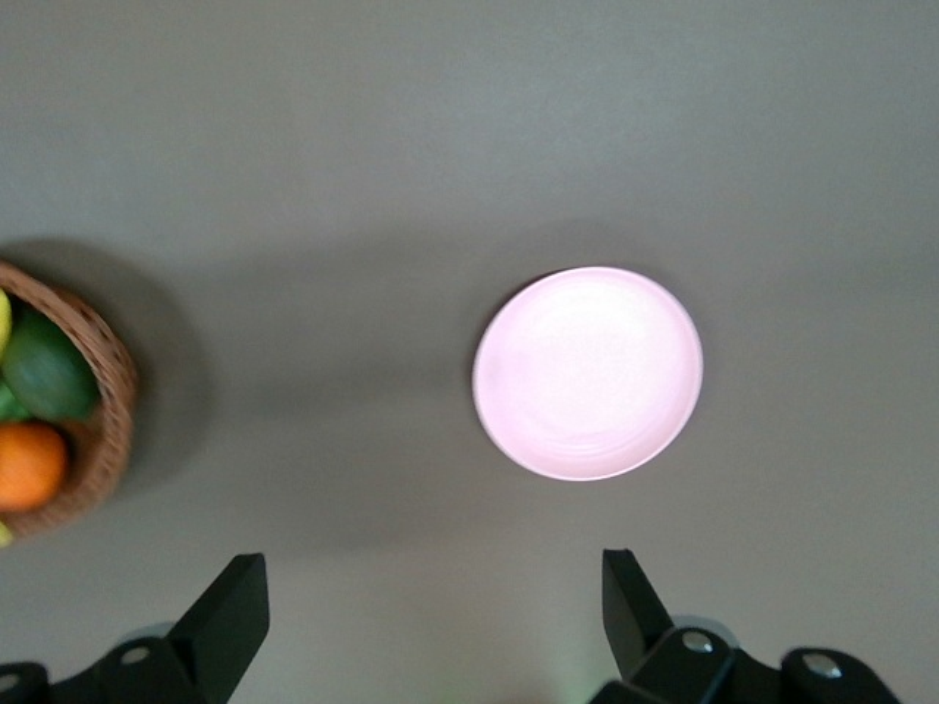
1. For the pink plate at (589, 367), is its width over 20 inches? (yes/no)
No
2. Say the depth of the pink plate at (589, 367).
Close to 0.512 meters.
